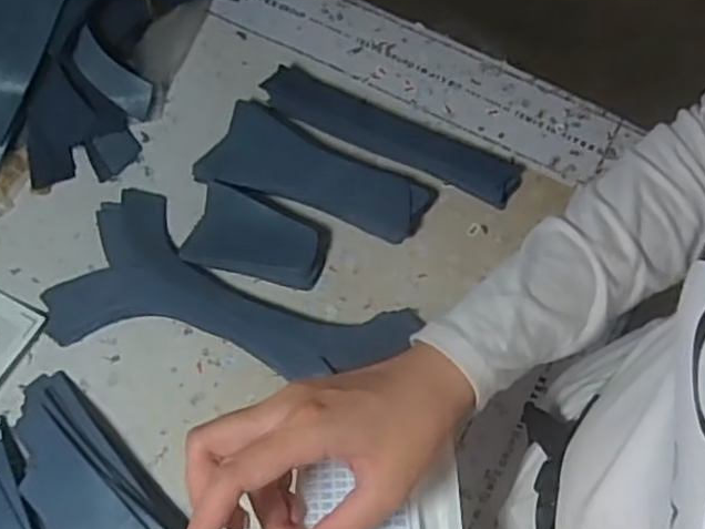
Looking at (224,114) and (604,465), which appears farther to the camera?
(224,114)

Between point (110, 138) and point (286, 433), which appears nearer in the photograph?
point (286, 433)

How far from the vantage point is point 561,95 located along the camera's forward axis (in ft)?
1.850

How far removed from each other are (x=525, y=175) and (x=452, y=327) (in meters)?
0.234

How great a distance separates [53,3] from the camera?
543mm

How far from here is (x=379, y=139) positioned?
55.3 cm

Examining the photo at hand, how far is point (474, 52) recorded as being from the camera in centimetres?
58.1

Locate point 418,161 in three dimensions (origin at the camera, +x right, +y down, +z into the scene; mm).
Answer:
(50, -76, 544)

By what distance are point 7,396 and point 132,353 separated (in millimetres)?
87

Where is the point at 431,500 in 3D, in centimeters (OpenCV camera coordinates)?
(4.0, 11.9, 36.2)

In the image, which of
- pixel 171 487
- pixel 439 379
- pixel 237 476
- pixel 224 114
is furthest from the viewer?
pixel 224 114

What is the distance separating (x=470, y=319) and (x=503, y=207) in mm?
213

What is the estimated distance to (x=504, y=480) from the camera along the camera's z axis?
46.7cm

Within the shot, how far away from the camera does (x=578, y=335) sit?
0.365 m

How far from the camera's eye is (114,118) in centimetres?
57.7

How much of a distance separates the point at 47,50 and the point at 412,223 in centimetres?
28.8

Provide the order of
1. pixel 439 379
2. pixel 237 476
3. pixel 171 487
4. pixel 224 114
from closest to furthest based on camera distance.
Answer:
pixel 237 476 < pixel 439 379 < pixel 171 487 < pixel 224 114

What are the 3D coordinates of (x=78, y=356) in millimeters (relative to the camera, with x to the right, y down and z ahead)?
(-190, 64, 520)

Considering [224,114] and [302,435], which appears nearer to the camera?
[302,435]

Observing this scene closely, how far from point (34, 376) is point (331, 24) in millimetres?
348

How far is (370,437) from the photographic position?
1.019ft

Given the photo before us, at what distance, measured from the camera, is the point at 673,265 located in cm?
37.5

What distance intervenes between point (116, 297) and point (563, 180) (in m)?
0.335
